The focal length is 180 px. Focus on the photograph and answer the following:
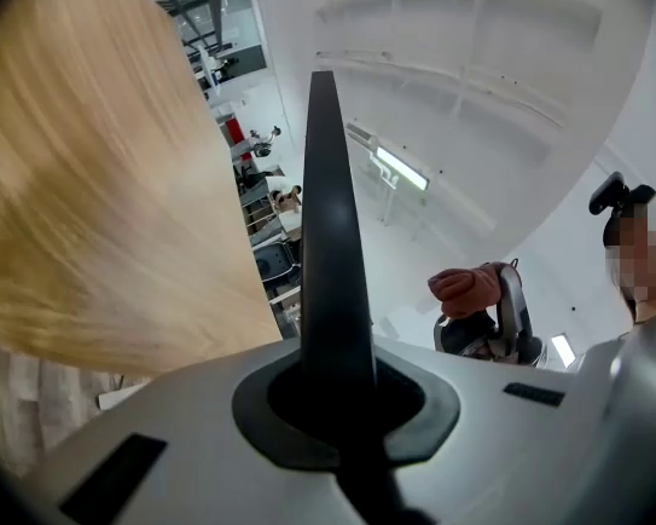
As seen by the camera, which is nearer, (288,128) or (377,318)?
(377,318)

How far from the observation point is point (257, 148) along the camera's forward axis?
158.94 inches

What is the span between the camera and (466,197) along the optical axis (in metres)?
2.423

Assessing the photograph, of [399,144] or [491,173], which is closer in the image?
[491,173]

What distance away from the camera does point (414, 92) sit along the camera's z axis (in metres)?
2.113

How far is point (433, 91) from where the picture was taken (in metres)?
1.835

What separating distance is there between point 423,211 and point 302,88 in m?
5.215

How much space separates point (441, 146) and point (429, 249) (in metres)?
2.202

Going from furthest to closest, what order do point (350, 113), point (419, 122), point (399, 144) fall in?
point (350, 113) → point (399, 144) → point (419, 122)

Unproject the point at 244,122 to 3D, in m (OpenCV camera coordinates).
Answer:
(-2.521, -4.028, 4.271)

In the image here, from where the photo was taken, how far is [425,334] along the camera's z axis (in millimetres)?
2895

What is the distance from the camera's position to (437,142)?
2352 mm

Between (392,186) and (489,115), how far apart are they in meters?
1.960

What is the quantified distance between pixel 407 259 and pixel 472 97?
313.4cm

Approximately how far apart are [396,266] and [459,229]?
4.789 ft

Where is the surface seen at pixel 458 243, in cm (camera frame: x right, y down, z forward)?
(253.0, -32.6, 306.0)

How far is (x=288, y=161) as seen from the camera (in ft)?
18.926

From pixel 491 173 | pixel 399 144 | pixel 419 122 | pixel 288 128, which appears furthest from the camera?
pixel 288 128

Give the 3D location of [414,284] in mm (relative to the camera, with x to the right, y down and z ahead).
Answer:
(1746, 474, 3469)

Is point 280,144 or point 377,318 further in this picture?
point 280,144

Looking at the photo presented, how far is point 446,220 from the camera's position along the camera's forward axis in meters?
3.078

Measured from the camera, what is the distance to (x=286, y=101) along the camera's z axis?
14.405ft

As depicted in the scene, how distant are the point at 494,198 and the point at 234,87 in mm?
6622
